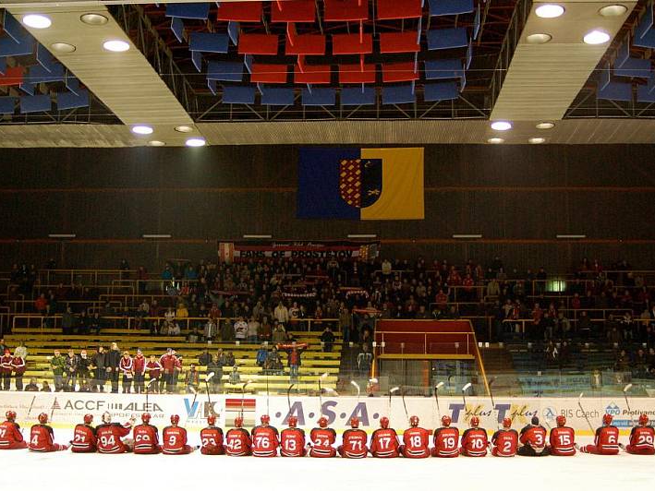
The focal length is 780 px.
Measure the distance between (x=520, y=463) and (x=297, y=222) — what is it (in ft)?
65.2

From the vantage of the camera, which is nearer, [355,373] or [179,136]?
[355,373]

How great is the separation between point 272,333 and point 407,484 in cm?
1471

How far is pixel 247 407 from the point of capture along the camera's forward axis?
2070 centimetres

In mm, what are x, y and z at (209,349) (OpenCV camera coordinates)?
(-4260, 3745, 28144)

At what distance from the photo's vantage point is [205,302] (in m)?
31.1

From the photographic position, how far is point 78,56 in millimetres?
18835

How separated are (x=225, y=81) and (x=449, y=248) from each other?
14.3 m

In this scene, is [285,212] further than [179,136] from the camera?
Yes

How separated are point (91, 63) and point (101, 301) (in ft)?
53.2

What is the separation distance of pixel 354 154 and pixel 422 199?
354 cm

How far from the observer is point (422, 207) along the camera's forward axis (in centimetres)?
3364

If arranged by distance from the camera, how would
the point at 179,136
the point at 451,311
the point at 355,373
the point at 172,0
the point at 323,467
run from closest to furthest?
the point at 172,0 < the point at 323,467 < the point at 355,373 < the point at 179,136 < the point at 451,311

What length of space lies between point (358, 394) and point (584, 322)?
12.2 m

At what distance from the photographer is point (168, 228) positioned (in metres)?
35.4

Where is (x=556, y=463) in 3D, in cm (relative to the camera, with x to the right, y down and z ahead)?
(482, 460, 1635)

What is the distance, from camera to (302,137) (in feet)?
89.6

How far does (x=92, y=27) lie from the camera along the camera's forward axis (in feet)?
55.3

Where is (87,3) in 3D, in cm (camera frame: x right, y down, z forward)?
(-392, -396, 1277)

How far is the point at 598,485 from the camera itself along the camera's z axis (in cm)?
1384

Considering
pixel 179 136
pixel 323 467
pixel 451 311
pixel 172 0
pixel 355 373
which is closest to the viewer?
pixel 172 0

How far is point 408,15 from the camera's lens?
1636 cm

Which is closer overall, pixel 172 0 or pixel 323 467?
pixel 172 0
